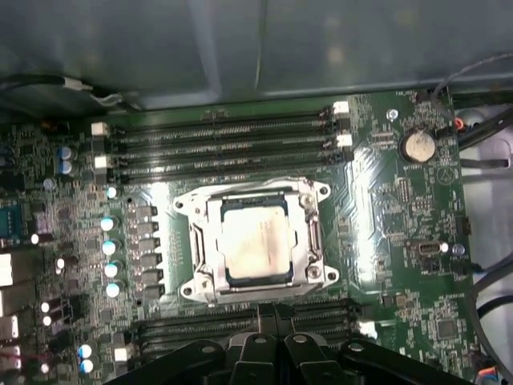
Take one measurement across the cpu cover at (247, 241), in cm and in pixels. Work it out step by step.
True size ~ 8.2 cm
Edges: (190, 247), (320, 235)
Size in the image = sqrt((320 - 190)**2 + (247 - 235)**2) = 131 px
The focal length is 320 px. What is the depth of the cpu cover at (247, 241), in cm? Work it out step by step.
Depth = focal length * true size / size in the image = 320 * 8.2 / 131 = 20.0 cm
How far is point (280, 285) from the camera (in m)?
0.201
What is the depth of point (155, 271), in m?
0.199
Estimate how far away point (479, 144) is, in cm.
23.1
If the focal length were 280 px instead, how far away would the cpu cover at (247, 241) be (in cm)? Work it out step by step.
Depth = focal length * true size / size in the image = 280 * 8.2 / 131 = 17.5 cm
